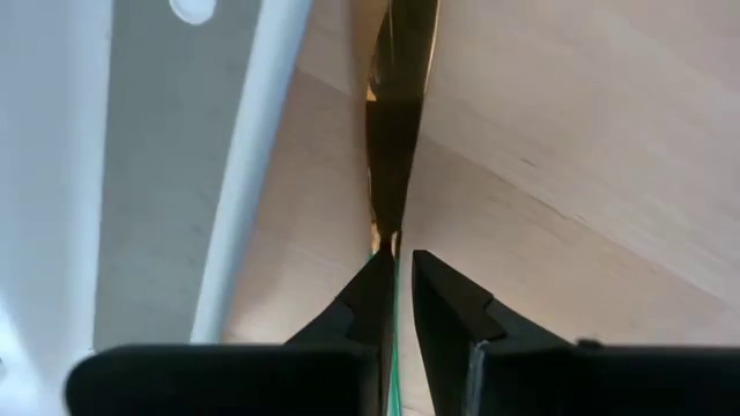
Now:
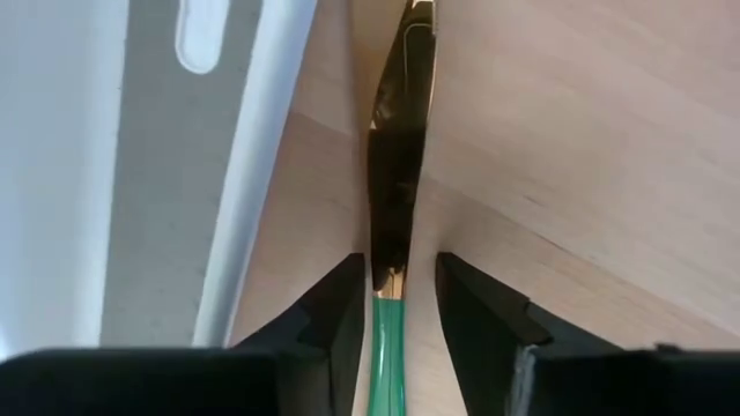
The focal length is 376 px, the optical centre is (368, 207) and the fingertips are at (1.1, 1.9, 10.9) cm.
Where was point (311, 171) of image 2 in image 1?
[313, 129]
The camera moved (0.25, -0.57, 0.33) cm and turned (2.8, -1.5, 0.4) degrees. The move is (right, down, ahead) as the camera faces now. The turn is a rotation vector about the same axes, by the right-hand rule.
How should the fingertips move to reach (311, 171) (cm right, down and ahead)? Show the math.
Same point in image 1: (313, 129)
Lens distortion: small
Without the rotation = (313, 129) rotated by (-2.8, 1.5, -0.4) degrees = (323, 149)
Parallax in y = 149 - 171 = -22 px
Pixels from centre = 149 - 207 = -58 px
Depth = (focal length * move down - pixels from centre * move ahead) / parallax = (376 * (-0.57) - (-58) * 0.33) / (-22) = (-214.32 - (-19.14)) / (-22) = -195.18 / (-22) = 8.9 cm
Right of the camera = (x - centre x) * depth / focal length = (311 - 368) * 8.9 / 376 = -1.3 cm
Down from the camera = (y - centre y) * depth / focal length = (171 - 207) * 8.9 / 376 = -0.9 cm
Offset = (right, down, depth) - fingertips = (-1.3, -0.9, 8.9) - (1.1, 1.9, 10.9) = (-2.4, -2.8, -2.0) cm
Between the fingers? no
